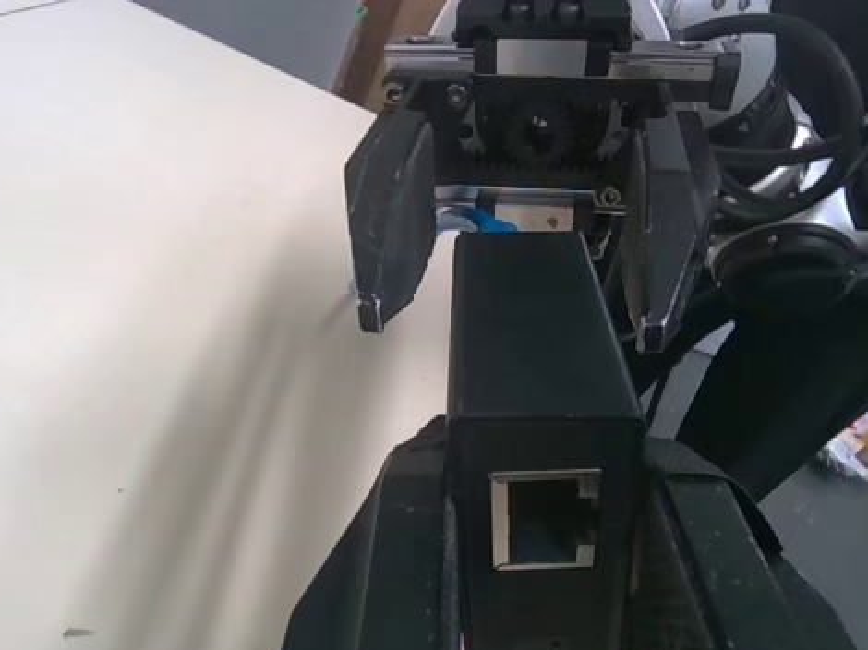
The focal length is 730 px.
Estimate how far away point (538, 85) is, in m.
0.166
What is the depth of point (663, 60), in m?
0.168
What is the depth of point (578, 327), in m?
0.091
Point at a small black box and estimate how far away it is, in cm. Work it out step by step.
Pixel: (543, 410)
Endpoints: (449, 489), (638, 489)
Apparent size = 638 - 449 = 189 px
True size ≈ 2.1 cm
Distance from the camera = focal length × true size / apparent size = 730 × 2.1 / 189 = 8.1 cm
